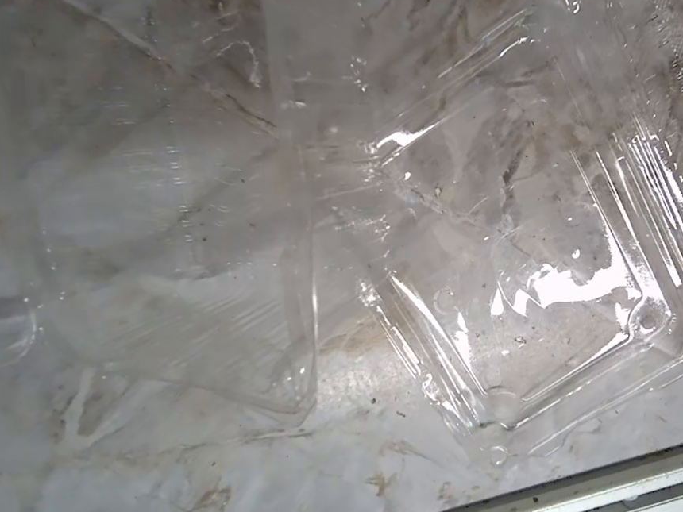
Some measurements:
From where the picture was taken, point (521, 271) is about 247 mm away.
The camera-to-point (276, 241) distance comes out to 254 mm.
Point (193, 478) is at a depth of 279 mm.
